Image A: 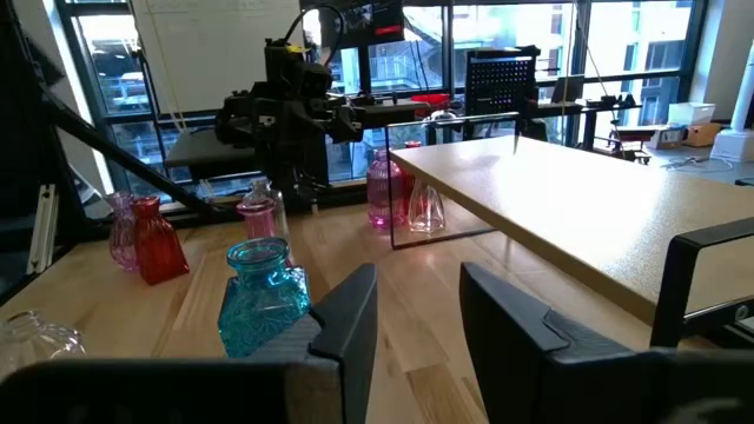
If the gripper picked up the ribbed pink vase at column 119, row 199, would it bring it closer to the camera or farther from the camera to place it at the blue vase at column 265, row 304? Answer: closer
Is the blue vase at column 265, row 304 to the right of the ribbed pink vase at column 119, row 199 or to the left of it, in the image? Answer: right
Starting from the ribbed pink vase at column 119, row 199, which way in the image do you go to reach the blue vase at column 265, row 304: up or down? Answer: down
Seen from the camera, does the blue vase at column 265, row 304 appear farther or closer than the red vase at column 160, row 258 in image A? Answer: closer
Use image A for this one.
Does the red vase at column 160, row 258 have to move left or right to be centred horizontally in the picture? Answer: right
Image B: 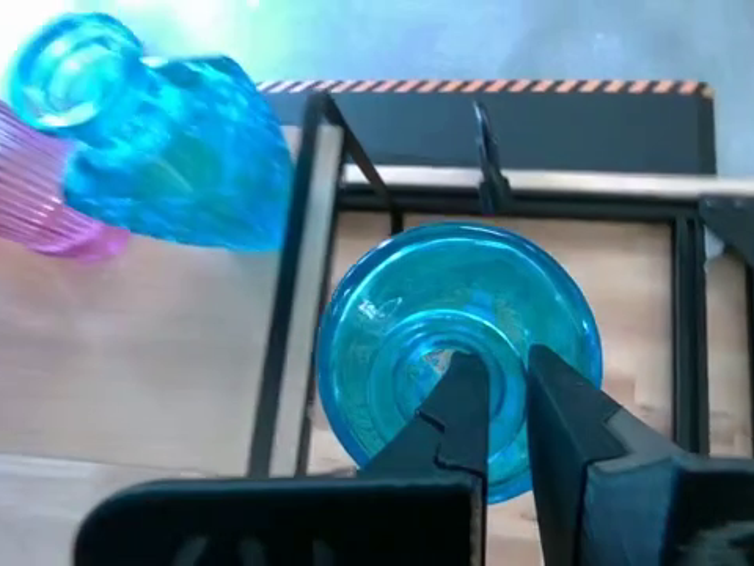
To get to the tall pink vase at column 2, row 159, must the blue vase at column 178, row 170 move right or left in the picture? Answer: left
